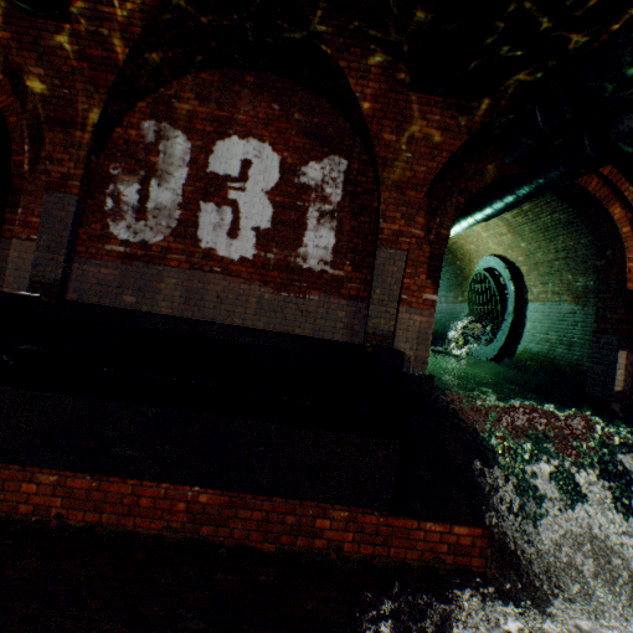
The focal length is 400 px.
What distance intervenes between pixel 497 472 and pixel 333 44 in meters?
5.35

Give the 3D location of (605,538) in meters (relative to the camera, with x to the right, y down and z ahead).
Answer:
(3.19, 2.42, 4.37)

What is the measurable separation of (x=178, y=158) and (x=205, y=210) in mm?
926

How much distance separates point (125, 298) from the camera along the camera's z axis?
20.7 feet

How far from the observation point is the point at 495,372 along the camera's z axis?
35.9 ft

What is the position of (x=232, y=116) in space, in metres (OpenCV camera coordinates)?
(-1.32, -3.22, 6.20)

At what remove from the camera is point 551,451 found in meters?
5.33

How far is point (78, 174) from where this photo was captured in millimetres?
6005

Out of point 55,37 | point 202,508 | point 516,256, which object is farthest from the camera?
point 516,256

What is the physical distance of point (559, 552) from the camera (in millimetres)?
4379

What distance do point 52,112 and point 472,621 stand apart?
8.27 metres

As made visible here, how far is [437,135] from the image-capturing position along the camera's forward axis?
5510 mm

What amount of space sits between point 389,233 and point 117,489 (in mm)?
4652

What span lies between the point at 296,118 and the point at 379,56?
1.80 meters

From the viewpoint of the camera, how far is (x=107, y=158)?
6.23 m

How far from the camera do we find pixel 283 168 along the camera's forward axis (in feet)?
20.5

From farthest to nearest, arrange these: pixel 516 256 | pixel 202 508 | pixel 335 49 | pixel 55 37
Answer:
1. pixel 516 256
2. pixel 55 37
3. pixel 335 49
4. pixel 202 508

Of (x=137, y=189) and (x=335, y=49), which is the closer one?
(x=335, y=49)

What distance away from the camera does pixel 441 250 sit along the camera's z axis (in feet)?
20.8

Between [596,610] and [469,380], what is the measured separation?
6.34 meters

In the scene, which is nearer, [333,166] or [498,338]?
[333,166]

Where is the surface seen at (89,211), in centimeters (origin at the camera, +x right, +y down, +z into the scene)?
(-346, -164, 626)
